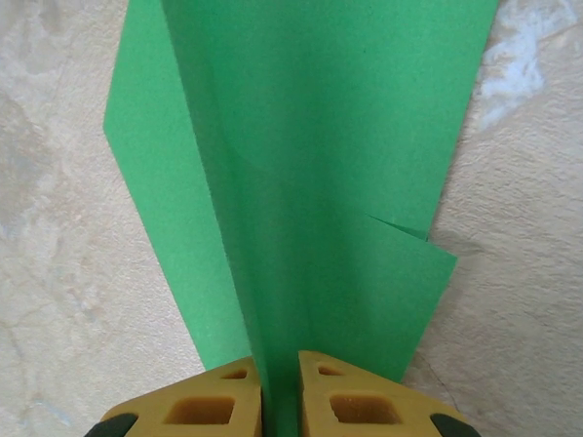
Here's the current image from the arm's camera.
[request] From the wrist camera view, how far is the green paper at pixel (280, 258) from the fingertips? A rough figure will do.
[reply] About 3 cm.
